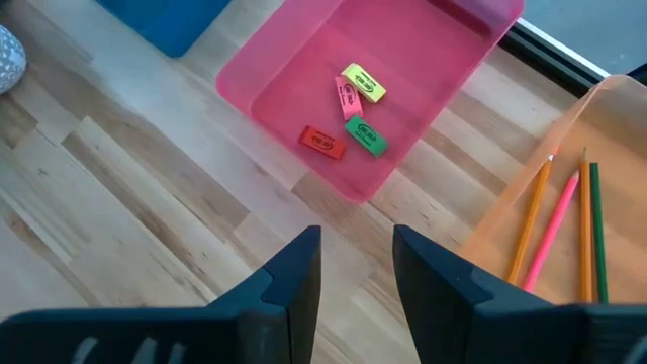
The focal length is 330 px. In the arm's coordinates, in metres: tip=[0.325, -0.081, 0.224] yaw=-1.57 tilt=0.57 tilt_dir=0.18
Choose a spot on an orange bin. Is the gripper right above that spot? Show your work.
Orange bin: pixel (485, 228)
Where the gripper would land: (365, 247)
Offset right in the image ≈ 0.123 m
Offset up in the image ≈ 0.021 m
Image right, in the arm's axes = (cos(yaw), sin(yaw)) = (cos(-1.57), sin(-1.57)) = (0.001, -1.000)
Image up, in the arm's axes = (-sin(yaw), cos(yaw)) = (1.000, 0.001)
Move = offset right * image right + offset up * image up = 0.123 * (0.001, -1.000) + 0.021 * (1.000, 0.001) = (0.021, -0.123) m
New position = tip + move = (0.325, -0.081) + (0.021, -0.123) = (0.346, -0.204) m
Distance to move = sqrt(0.021^2 + (-0.123)^2) = 0.125 m
Lined up (within 0.02 m)? 0.125 >= 0.02, so no
